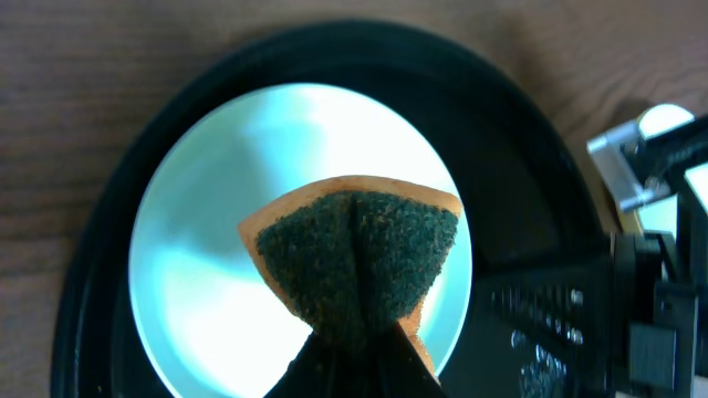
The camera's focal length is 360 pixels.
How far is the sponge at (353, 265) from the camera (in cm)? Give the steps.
Actual size ≈ 4.4 cm
Edge pixels: (247, 248), (432, 279)
Size in pixels = √((432 - 247)² + (279 - 248)²) = 188 px
Distance = focal length · actual size / size in pixels = 360 · 4.4 / 188 = 8.4 cm
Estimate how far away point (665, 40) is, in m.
0.46
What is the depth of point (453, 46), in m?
0.26
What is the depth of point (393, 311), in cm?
7.8
